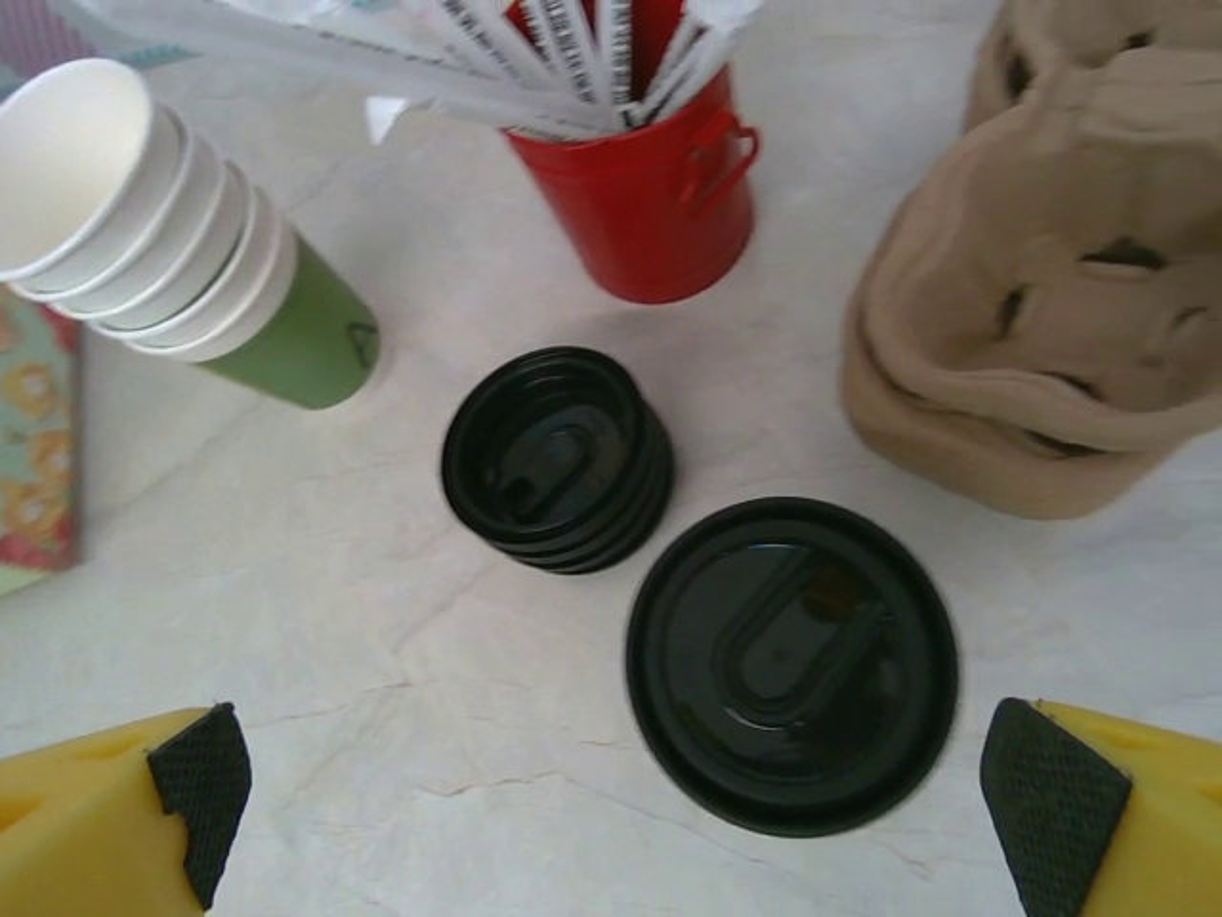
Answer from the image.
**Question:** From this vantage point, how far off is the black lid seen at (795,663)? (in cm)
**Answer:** About 18.7 centimeters.

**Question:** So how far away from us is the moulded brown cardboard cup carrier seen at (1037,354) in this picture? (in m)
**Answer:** About 0.238 meters.

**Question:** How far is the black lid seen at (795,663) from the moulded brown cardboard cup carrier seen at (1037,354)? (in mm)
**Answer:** About 134 millimeters.

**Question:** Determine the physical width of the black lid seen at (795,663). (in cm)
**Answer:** About 8.6 centimeters.

